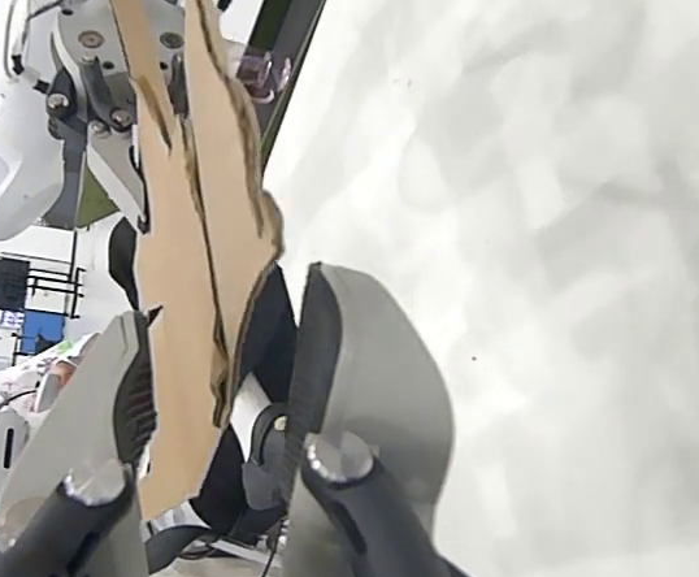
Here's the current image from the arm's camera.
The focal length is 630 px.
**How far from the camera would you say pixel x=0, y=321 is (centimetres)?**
507.1

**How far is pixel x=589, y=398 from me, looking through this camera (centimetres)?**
30.6

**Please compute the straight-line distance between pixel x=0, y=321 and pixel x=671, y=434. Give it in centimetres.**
581.6

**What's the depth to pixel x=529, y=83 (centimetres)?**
36.6

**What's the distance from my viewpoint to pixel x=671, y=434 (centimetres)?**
26.7

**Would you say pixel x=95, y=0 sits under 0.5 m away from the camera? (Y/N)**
Y.

